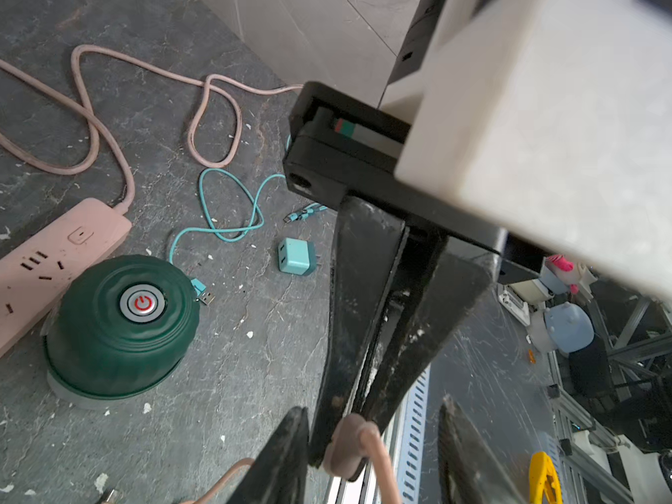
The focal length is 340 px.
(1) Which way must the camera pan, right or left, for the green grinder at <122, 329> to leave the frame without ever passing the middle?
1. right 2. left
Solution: 1
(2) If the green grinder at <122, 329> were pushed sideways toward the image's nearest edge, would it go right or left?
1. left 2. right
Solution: 1
